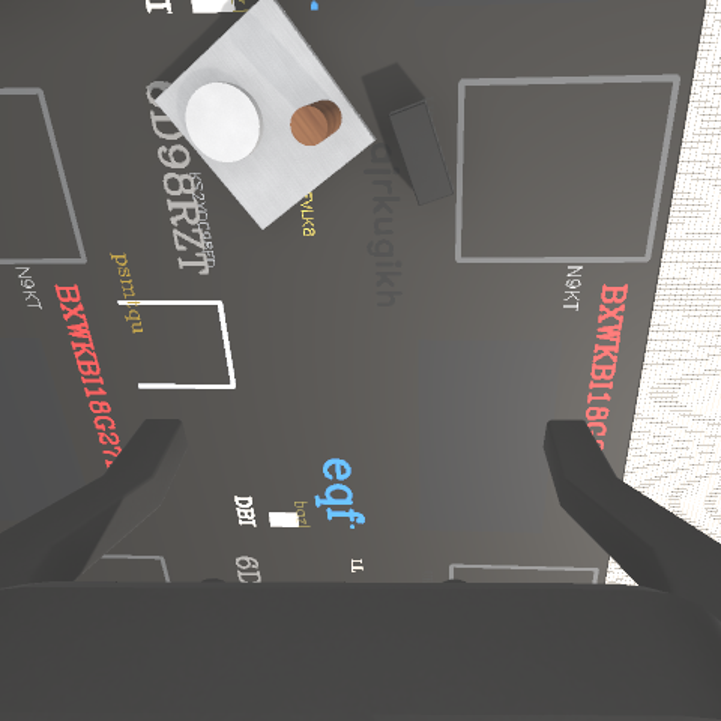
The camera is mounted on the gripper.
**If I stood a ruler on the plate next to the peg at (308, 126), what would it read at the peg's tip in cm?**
5.2cm

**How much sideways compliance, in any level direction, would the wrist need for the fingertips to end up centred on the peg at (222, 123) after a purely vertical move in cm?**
12.2cm

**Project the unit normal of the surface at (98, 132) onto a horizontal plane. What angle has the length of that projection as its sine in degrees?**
0°

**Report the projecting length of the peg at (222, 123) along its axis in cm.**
0.9cm

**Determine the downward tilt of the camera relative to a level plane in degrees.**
63°

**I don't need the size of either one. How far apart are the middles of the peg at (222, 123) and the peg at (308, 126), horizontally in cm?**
6.1cm

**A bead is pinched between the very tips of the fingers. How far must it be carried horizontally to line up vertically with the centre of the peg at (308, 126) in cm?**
7.3cm

